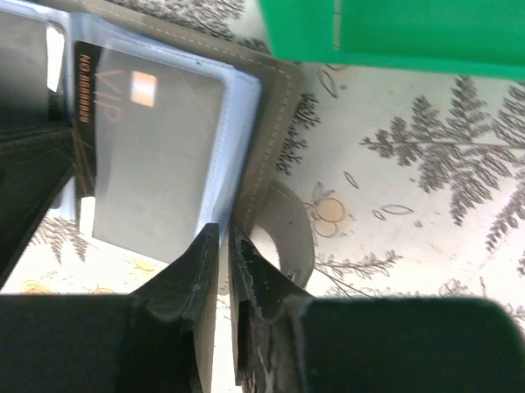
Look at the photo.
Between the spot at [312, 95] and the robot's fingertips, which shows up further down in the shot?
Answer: The robot's fingertips.
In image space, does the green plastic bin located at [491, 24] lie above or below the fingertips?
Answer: Above.
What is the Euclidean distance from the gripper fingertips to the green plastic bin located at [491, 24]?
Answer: 106 mm.
